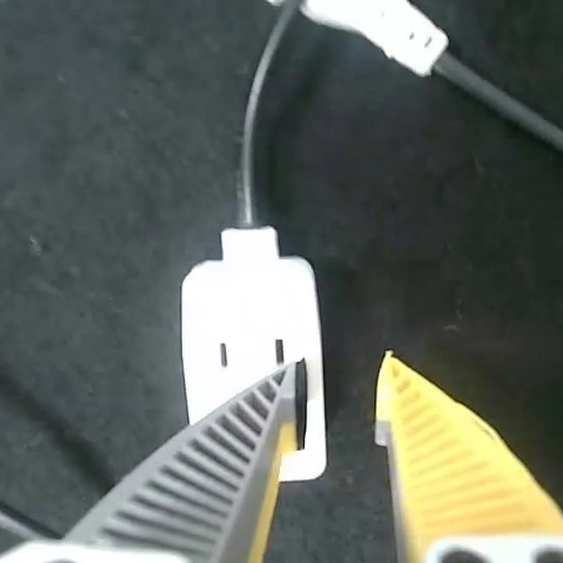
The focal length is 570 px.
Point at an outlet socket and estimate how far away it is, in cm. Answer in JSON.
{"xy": [246, 313], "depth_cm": 12.1}
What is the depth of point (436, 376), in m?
0.134
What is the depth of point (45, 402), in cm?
13.8
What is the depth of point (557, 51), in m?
0.115
